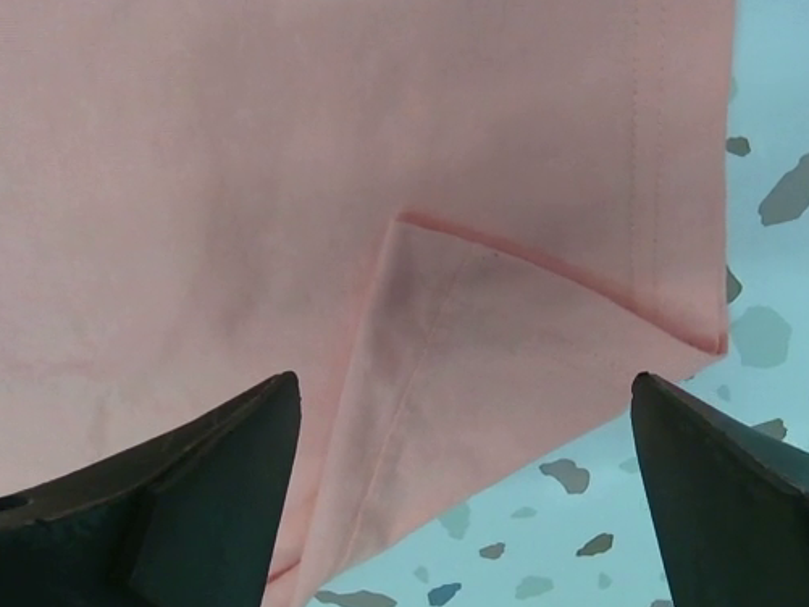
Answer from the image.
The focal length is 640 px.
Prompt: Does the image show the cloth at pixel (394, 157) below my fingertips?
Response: No.

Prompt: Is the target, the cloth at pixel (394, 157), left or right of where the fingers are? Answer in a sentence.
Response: To reach the cloth at pixel (394, 157), the hand has to go left.

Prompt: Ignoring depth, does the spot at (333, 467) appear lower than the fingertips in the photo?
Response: Yes.

